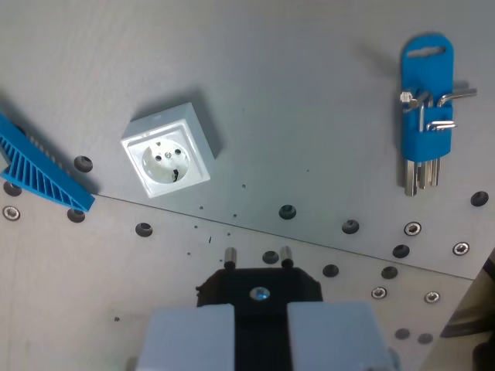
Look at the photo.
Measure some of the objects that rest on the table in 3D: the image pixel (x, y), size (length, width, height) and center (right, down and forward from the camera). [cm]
blue hex key set: [427, 95], [14.0, 7.0, 4.6], [17.0, -5.6, 42.1] cm
white power socket: [168, 151], [6.3, 6.2, 5.1], [-6.8, -3.5, 42.9] cm

